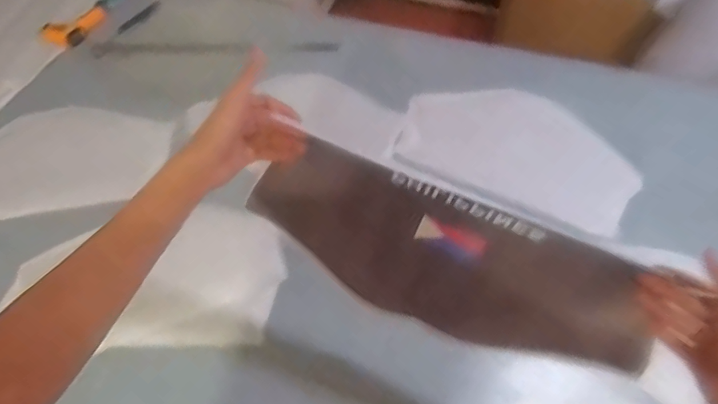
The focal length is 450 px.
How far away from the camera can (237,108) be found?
42.1 cm

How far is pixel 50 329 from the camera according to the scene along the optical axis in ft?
1.10

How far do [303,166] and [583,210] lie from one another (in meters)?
0.71

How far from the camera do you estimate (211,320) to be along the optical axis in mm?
789

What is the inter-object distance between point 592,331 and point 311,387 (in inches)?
16.84

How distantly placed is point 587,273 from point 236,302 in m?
0.57

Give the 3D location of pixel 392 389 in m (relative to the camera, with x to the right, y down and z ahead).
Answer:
(0.052, 0.294, 0.699)

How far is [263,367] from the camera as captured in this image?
709mm

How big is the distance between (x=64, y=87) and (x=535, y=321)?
123.4 centimetres

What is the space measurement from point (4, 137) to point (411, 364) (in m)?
1.06

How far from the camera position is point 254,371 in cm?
70.5

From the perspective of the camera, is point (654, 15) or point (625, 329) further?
point (654, 15)

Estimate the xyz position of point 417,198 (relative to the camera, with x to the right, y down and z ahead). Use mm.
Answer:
(70, -4, 537)

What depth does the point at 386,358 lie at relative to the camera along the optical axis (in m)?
0.71

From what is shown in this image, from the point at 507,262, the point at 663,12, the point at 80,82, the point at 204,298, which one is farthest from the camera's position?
the point at 663,12

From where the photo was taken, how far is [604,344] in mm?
478

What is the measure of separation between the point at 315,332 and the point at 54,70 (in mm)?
987

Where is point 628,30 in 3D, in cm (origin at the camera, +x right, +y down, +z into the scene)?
(101.8, -64.9, 168.4)

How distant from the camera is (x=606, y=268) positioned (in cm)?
47.4

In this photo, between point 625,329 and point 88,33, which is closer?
point 625,329

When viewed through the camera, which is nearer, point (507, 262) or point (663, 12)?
point (507, 262)

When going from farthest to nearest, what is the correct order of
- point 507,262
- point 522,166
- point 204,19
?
point 204,19 → point 522,166 → point 507,262

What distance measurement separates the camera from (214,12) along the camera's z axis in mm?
1300
